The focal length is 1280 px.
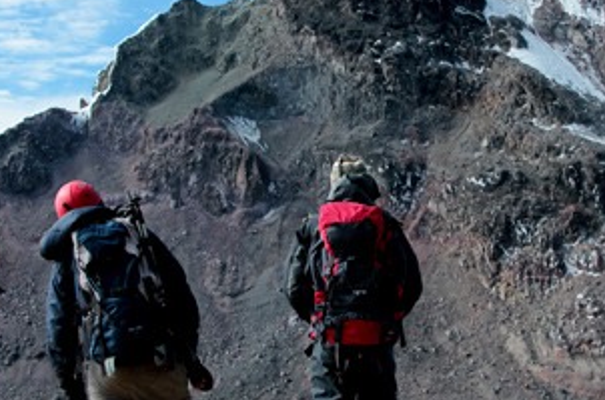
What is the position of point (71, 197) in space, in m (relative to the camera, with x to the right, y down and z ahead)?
(-1.53, -0.02, 8.59)

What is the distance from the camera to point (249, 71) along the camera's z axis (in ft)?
136

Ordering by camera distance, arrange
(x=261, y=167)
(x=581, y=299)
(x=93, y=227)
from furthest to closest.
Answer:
(x=261, y=167), (x=581, y=299), (x=93, y=227)

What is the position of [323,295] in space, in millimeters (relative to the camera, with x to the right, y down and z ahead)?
(153, 682, 9243)

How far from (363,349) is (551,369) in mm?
21013

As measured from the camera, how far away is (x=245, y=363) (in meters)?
31.4

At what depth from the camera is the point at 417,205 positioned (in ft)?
118

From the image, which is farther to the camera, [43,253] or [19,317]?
[19,317]

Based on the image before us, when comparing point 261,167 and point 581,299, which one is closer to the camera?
point 581,299

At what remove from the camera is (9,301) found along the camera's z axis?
35.4 metres

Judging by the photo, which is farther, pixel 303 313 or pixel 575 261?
pixel 575 261

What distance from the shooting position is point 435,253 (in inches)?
1355

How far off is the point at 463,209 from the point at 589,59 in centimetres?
900

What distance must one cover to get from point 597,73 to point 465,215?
864 cm

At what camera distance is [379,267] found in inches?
364

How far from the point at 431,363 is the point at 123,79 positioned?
17876 millimetres

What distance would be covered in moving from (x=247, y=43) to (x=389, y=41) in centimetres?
556

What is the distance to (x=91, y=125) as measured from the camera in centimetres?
4242

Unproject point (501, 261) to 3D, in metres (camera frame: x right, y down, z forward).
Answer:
(5.15, 1.58, 33.05)

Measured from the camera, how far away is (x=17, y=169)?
40258 millimetres

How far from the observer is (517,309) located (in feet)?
104

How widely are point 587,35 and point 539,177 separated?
8.91 metres

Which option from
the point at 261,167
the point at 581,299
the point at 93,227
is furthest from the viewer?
the point at 261,167
